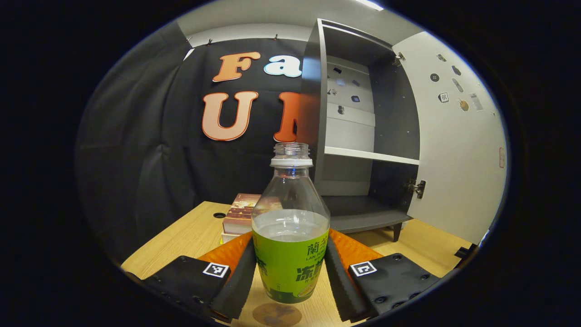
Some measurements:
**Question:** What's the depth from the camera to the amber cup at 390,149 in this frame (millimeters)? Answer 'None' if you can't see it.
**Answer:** None

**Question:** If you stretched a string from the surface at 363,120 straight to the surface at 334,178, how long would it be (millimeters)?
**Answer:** 330

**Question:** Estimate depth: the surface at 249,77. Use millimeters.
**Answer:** 638

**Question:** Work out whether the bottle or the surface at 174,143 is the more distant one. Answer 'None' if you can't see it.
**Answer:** surface at 174,143

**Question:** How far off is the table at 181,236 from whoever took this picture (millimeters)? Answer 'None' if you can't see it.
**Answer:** 335

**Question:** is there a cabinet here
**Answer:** Yep.

